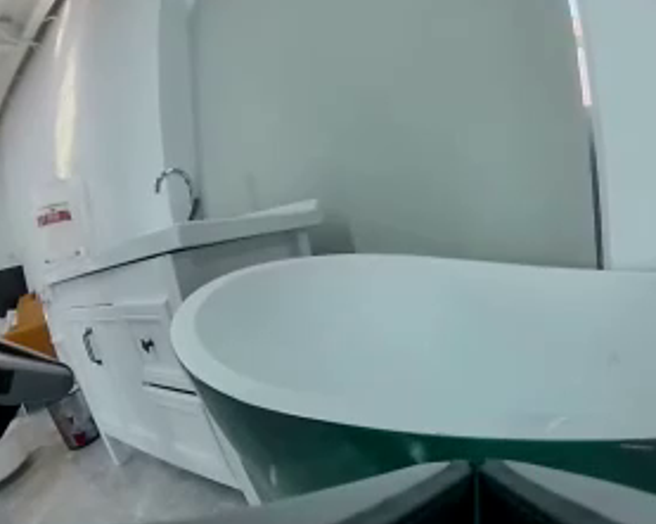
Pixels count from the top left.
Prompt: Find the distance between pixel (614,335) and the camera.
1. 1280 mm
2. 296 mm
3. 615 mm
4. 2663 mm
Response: 3

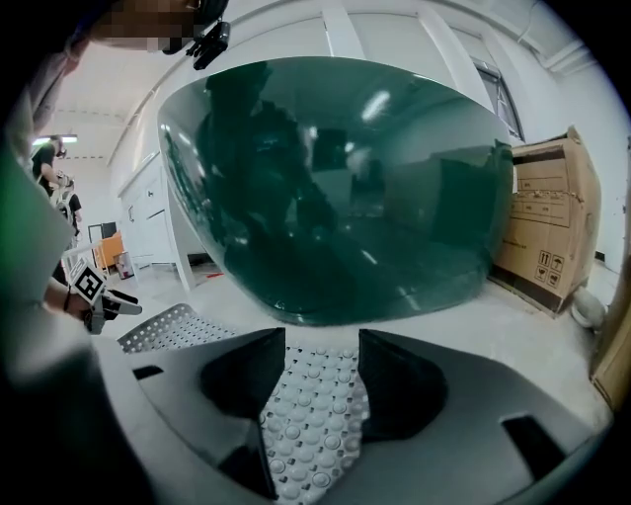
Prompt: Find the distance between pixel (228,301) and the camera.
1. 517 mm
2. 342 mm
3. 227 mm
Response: 1

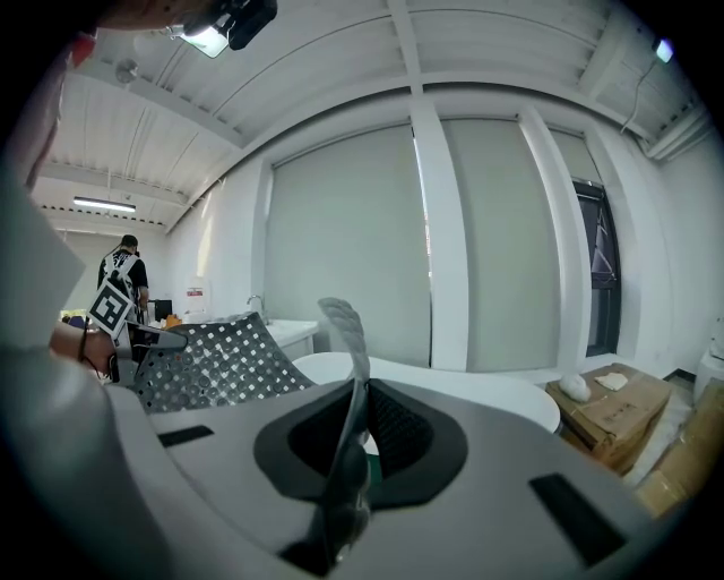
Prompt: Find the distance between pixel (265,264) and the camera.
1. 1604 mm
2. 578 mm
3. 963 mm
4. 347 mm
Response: 1

